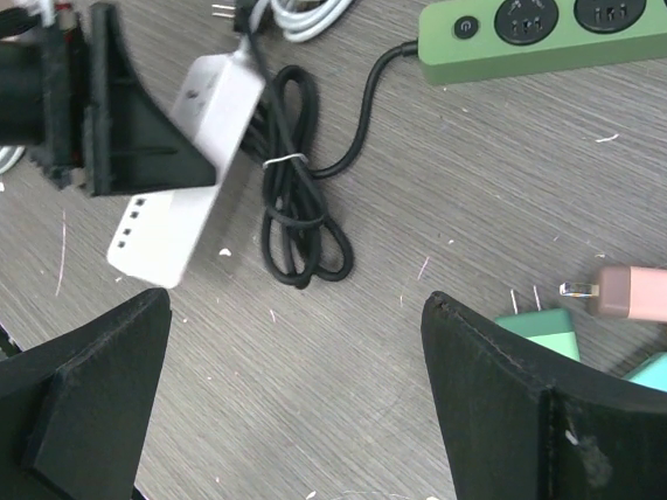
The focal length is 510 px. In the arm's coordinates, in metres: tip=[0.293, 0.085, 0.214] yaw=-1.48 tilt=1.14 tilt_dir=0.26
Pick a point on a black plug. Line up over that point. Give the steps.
Black plug: pixel (226, 6)
Spot straight below the gripper: (405, 333)
Offset right in the picture ≈ -0.138 m
Offset up in the picture ≈ 0.281 m
Picture right, in the arm's axes = (cos(yaw), sin(yaw)) = (cos(-1.48), sin(-1.48)) = (0.091, -0.996)
Picture up, in the arm's axes = (-sin(yaw), cos(yaw)) = (0.996, 0.091)
Move = offset right × picture right + offset up × picture up = -0.138 × (0.091, -0.996) + 0.281 × (0.996, 0.091) = (0.267, 0.163) m
New position = tip + move = (0.293, 0.085) + (0.267, 0.163) = (0.560, 0.248) m
Distance to move = √(0.267² + 0.163²) = 0.313 m
Lined up before moving (within 0.02 m)? 0.313 ≥ 0.02, so no
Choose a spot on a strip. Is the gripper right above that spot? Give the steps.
Strip: pixel (176, 229)
Spot straight below the gripper: (405, 333)
Offset right in the picture ≈ -0.132 m
Offset up in the picture ≈ 0.065 m
Picture right, in the arm's axes = (cos(yaw), sin(yaw)) = (cos(-1.48), sin(-1.48)) = (0.091, -0.996)
Picture up, in the arm's axes = (-sin(yaw), cos(yaw)) = (0.996, 0.091)
Move = offset right × picture right + offset up × picture up = -0.132 × (0.091, -0.996) + 0.065 × (0.996, 0.091) = (0.053, 0.137) m
New position = tip + move = (0.293, 0.085) + (0.053, 0.137) = (0.346, 0.222) m
Distance to move = √(0.053² + 0.137²) = 0.147 m
Lined up (within 0.02 m)? 0.147 ≥ 0.02, so no
